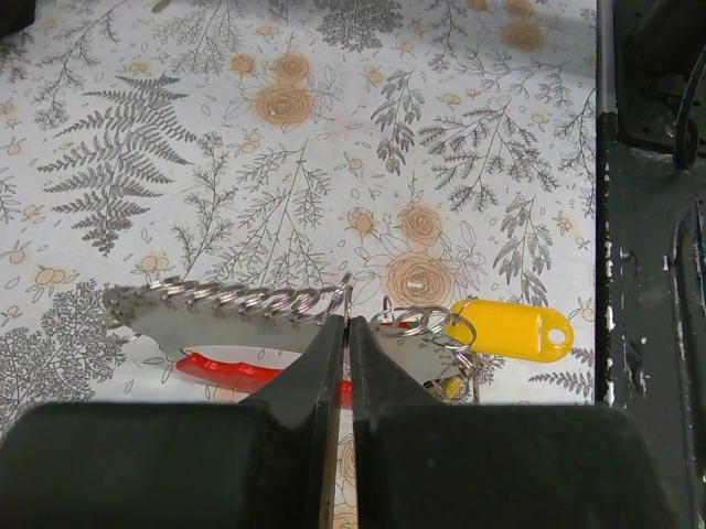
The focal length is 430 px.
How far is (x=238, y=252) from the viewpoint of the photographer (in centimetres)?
26.4

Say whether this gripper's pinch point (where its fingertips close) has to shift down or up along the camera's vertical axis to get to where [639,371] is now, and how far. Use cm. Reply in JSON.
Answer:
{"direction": "down", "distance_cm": 3.9}

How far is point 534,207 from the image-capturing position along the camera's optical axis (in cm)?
28.9

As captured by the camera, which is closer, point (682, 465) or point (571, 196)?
point (682, 465)

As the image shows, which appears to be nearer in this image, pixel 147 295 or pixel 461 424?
pixel 461 424

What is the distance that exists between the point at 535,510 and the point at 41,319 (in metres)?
0.284

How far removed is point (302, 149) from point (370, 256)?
9.6cm

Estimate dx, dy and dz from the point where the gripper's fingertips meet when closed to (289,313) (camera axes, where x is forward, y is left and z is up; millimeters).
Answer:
(6, 20, 3)

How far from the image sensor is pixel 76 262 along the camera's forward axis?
0.256 meters

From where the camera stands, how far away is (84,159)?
0.290 m

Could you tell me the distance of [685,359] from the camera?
0.803 ft

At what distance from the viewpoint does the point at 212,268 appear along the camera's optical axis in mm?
258

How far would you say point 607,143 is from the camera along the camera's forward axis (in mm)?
315

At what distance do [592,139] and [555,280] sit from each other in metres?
0.130

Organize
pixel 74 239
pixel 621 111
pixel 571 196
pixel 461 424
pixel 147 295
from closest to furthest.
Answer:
pixel 461 424, pixel 147 295, pixel 74 239, pixel 571 196, pixel 621 111

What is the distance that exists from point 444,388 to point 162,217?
20.3 cm

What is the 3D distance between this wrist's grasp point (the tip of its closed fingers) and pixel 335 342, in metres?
0.033

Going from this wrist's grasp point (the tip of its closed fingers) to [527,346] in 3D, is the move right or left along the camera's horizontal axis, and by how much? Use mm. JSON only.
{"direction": "right", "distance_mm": 71}

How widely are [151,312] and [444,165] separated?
0.216 m

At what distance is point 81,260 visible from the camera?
0.842 ft

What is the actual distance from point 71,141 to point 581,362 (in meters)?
0.361

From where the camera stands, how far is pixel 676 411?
0.760ft

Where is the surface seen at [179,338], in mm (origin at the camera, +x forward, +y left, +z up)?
(170, 70, -27)

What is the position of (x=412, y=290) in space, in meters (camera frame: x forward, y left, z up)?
(0.258, -0.034, -0.012)

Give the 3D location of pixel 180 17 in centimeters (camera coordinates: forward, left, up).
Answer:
(36.0, 14.9, 21.5)

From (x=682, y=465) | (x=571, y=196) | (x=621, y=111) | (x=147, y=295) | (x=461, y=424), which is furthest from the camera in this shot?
(x=621, y=111)

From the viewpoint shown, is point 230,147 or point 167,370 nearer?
point 167,370
